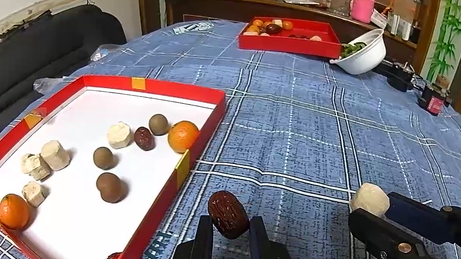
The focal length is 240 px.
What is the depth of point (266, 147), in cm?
25.6
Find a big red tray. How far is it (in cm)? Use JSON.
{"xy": [74, 229], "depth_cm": 16.6}
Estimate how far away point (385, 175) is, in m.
0.228
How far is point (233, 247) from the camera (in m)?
0.170
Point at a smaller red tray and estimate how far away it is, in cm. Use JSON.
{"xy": [329, 49], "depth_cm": 43.6}
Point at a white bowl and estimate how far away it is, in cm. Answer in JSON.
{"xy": [369, 57], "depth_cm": 36.3}
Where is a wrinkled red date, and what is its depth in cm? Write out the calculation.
Pixel: (229, 217)
Opposite edges: (212, 193), (241, 234)
Size in pixels = sqrt((241 - 212)^2 + (234 - 193)^2) = 50 px
Actual size ≈ 2.7 cm
Depth = focal length * actual size / size in pixels = 240 * 2.7 / 50 = 13.0 cm
